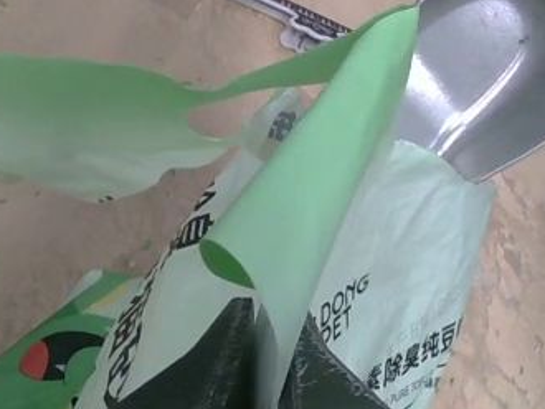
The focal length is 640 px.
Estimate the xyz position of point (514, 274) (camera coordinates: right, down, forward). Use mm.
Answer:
(184, 53, 479)

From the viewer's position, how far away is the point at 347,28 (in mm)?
519

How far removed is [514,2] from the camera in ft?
0.82

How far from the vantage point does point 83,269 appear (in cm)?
36.7

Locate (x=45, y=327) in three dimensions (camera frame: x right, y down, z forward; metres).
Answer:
(-0.094, 0.051, 0.270)

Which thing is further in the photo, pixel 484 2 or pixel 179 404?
pixel 484 2

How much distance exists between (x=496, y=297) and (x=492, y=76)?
0.25 m

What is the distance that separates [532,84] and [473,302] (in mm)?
234

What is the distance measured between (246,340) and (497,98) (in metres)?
0.19

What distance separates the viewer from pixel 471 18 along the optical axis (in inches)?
9.93

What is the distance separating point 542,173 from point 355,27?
0.20 metres

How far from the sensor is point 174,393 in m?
0.09

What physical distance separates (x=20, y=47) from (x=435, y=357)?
320mm

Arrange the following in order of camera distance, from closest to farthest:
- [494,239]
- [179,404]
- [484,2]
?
[179,404]
[484,2]
[494,239]

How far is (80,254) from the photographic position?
37.0 cm

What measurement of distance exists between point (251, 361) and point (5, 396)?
0.568ft

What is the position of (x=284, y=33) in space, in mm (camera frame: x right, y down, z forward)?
(10, -133, 499)

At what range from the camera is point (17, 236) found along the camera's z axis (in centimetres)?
36.2

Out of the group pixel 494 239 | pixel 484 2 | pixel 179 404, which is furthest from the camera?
pixel 494 239

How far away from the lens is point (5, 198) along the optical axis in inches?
14.55

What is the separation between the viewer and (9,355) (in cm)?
26.5

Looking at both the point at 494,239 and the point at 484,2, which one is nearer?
the point at 484,2
